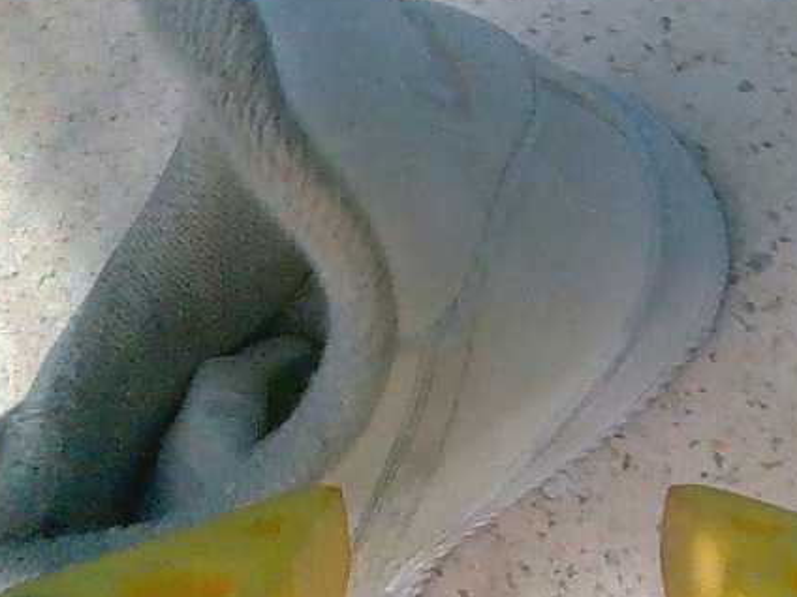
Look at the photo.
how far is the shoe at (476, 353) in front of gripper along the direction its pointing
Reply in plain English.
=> Counting only the direction the gripper points, the shoe at (476, 353) is ahead of the jaw tips by 0.018 metres.
